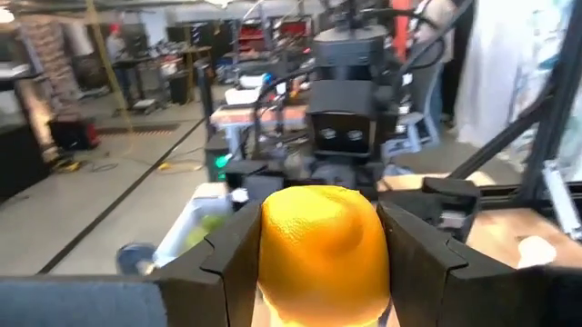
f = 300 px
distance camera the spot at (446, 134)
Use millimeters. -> About 3541 mm.
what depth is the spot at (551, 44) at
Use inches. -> Approximately 96.0 in.
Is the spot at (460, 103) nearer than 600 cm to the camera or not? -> yes
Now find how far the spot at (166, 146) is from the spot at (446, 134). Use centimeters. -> Close to 345.2 cm.
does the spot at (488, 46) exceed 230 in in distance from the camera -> no
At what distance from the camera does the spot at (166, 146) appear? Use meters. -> About 3.696 m.
